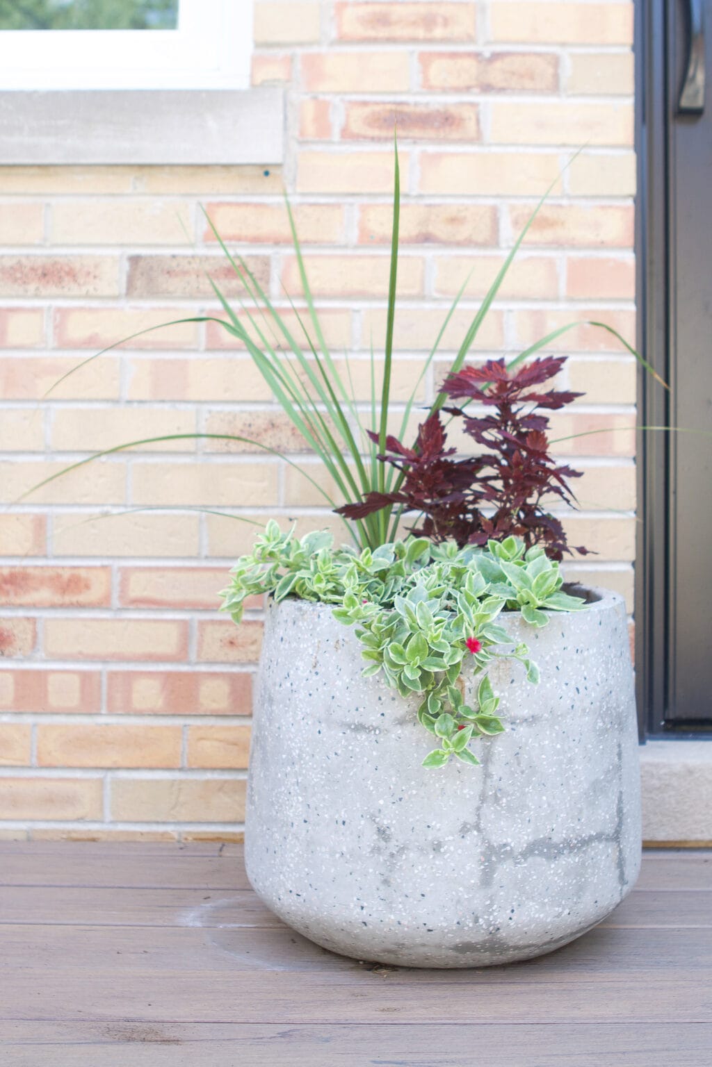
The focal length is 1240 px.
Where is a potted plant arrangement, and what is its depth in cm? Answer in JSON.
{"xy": [434, 665], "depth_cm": 123.2}
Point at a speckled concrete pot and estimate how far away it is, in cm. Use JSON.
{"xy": [454, 817], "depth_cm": 126.7}
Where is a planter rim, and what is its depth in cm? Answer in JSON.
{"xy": [574, 588], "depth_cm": 150.2}
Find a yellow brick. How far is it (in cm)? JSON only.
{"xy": [207, 180], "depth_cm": 173.0}
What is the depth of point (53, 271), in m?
1.733
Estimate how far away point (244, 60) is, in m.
1.766
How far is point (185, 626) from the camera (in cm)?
172.3
